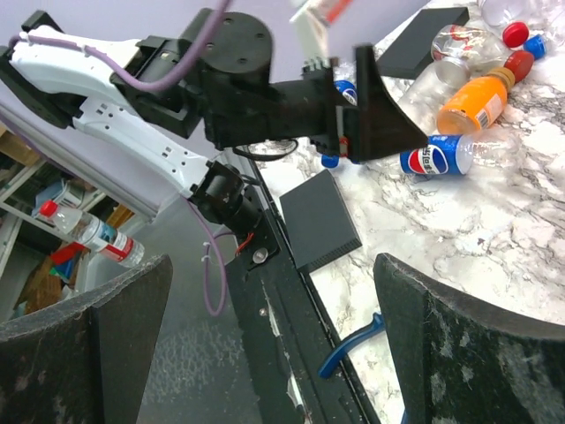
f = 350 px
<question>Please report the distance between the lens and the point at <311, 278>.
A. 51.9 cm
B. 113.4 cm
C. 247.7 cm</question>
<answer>A</answer>
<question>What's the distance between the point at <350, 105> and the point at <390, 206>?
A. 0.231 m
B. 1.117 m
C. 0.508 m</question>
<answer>A</answer>
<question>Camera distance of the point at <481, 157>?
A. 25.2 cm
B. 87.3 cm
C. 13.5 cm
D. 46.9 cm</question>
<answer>D</answer>
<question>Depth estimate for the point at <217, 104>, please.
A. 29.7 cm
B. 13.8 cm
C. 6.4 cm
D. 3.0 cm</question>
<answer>A</answer>
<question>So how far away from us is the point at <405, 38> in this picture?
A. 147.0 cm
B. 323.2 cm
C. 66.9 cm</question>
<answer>C</answer>
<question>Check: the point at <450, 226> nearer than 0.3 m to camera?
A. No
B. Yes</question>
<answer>A</answer>
